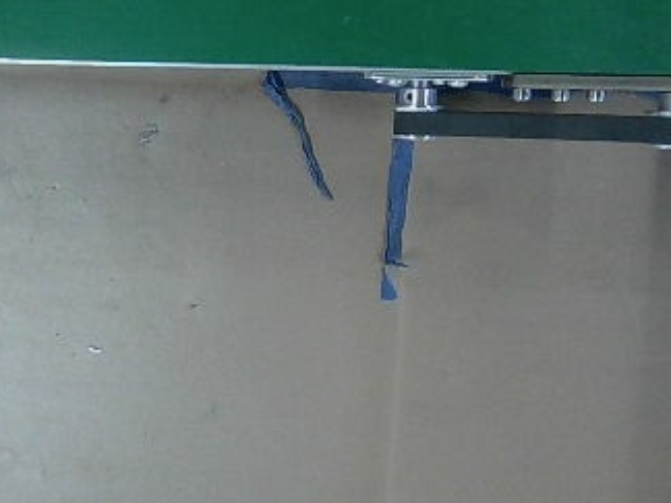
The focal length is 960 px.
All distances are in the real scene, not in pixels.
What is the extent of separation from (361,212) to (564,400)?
132 millimetres

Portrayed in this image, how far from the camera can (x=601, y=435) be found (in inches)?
18.46

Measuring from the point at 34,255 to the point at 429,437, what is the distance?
209 millimetres

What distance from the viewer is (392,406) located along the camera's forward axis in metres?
0.47

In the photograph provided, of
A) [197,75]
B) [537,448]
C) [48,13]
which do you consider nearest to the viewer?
[48,13]

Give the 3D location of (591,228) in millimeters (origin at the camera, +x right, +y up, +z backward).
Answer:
(118, 11, -453)

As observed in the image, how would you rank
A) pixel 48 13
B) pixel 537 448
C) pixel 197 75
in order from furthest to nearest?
pixel 537 448 → pixel 197 75 → pixel 48 13

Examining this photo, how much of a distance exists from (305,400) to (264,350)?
31 millimetres

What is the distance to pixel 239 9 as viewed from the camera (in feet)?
1.20

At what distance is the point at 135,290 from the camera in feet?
1.49

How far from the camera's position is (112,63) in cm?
37.0

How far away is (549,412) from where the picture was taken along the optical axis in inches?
18.38

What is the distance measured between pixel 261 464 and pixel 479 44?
8.95 inches

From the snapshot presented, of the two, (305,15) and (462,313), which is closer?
(305,15)

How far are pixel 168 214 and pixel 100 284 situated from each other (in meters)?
0.05

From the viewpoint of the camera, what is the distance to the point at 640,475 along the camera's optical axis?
47.2 cm

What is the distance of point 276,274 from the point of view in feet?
1.49

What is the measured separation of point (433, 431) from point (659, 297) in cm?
12.3

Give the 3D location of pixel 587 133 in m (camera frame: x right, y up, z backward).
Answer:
(0.098, 0.046, -0.382)

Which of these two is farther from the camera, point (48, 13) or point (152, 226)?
point (152, 226)

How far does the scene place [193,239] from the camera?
45.2 cm

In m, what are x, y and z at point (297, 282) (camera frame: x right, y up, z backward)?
(-0.018, -0.015, -0.456)

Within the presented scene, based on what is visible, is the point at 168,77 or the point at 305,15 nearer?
the point at 305,15
